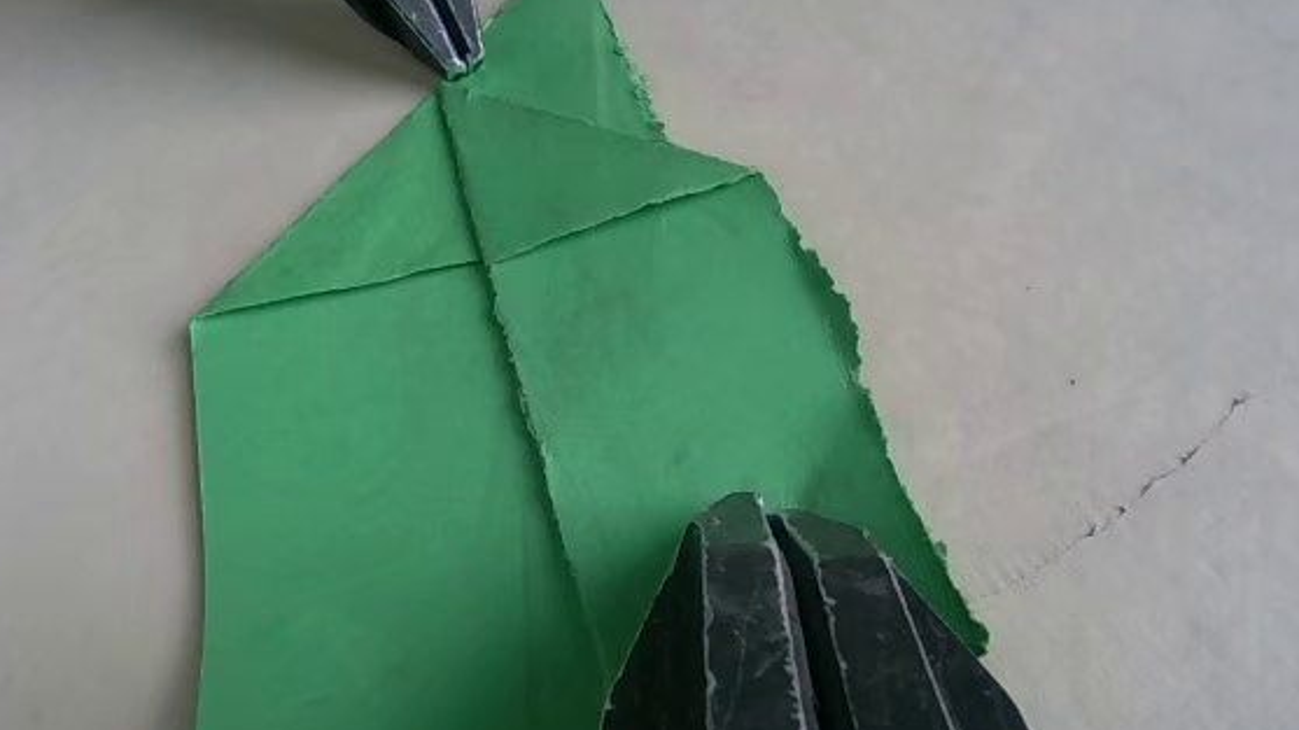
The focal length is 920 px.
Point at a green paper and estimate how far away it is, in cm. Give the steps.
Pixel: (551, 327)
Opposite edges: (204, 525), (824, 274)
Size in the image = sqrt((824 - 204)^2 + (525 - 274)^2) = 669 px
Actual size ≈ 8.5 cm
Distance from the camera = focal length * actual size / size in the image = 920 * 8.5 / 669 = 11.7 cm
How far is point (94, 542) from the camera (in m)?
0.11
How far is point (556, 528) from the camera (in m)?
0.11
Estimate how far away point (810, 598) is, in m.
0.07
